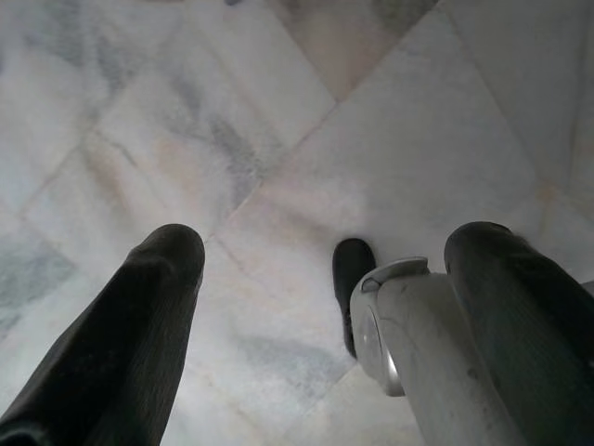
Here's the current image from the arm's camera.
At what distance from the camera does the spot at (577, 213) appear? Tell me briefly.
58.8 centimeters, roughly.
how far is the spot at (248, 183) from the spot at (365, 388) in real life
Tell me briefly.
~38.1 centimeters
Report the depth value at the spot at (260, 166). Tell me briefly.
It's 60.7 centimeters away.
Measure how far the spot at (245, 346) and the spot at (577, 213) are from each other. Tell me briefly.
Looks like 56.4 centimeters.
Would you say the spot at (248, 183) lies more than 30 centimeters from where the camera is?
yes
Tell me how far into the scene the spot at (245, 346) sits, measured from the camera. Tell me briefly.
Depth: 62.0 centimeters.
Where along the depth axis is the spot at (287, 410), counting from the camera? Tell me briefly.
62.1 centimeters or so.
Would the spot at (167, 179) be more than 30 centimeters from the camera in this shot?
yes
